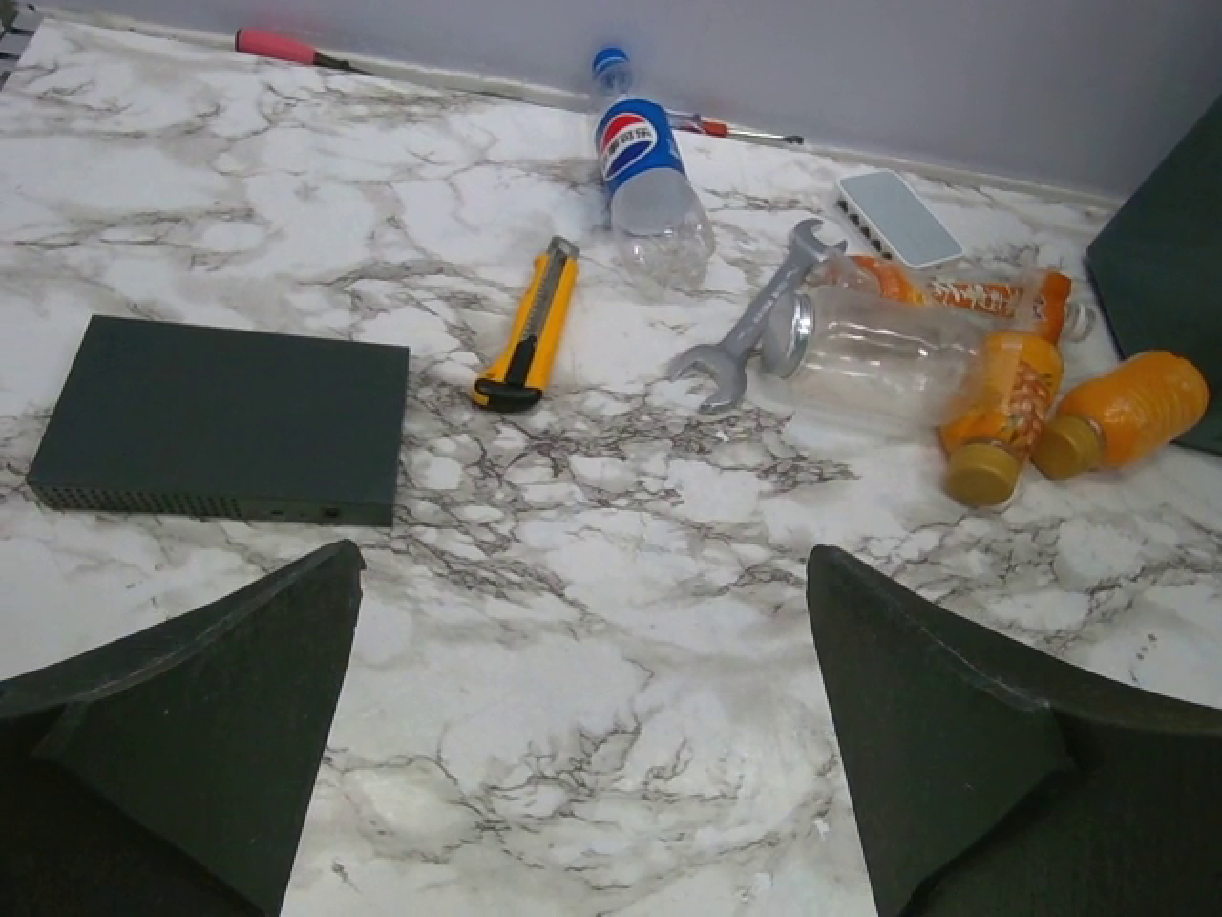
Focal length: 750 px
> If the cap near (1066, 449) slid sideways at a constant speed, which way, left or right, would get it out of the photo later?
Left
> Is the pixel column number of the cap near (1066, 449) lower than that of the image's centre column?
No
